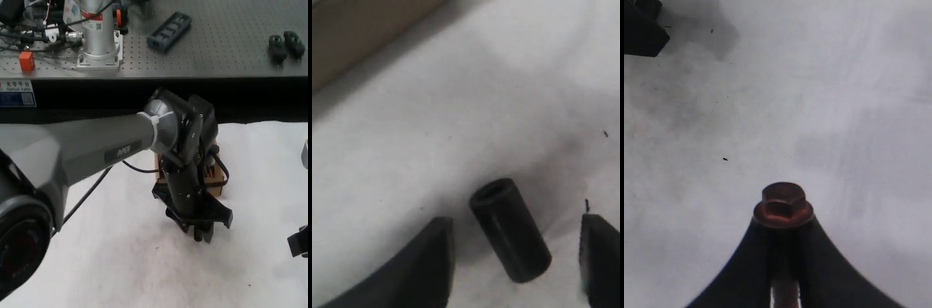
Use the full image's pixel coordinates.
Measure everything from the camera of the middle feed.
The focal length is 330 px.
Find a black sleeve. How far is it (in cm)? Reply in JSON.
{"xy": [510, 230], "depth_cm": 12.0}
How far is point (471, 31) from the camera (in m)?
0.126
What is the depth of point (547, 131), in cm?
13.8
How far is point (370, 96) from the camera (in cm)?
11.8
